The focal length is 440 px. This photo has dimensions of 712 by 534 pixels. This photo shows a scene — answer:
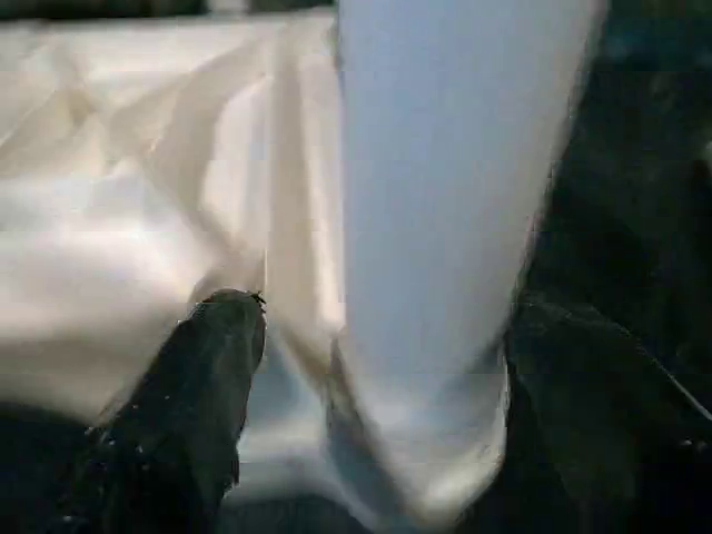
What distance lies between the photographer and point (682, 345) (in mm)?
177

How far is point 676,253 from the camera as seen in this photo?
217mm

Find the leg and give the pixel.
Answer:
(445,223)

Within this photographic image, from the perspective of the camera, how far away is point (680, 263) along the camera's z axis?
21.1cm

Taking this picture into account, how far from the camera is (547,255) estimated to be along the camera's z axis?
0.220 meters

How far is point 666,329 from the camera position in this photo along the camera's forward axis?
0.184 m

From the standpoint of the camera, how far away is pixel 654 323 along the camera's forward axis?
18.7cm

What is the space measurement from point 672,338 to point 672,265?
49 millimetres

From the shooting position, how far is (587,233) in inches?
9.08

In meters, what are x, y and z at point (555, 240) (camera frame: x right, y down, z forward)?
(0.104, -0.016, 0.227)

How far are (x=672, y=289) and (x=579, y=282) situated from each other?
4.1cm

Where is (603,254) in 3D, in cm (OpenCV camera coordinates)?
(12.5, -0.8, 21.9)

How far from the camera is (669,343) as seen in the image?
178 mm

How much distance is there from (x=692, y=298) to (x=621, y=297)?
0.030m
